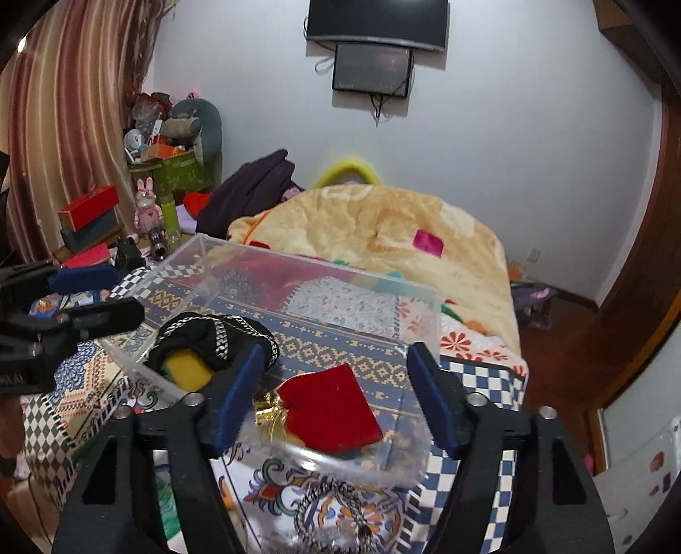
Prompt: Which sits closer to the camera, pixel <311, 157> or pixel <141, 196>, in this frame? Tell me briefly.
Response: Of pixel <311, 157> and pixel <141, 196>, the shallower in depth is pixel <141, 196>.

Prompt: Say whether pixel <172, 213> sits closer to the lens than pixel <173, 127> does. True or false?
Response: true

Prompt: Please tell me the depth of pixel <280, 242> as seen from the camera. Tell me briefly.
Response: From the viewpoint of this photo, pixel <280, 242> is 65.7 cm away.

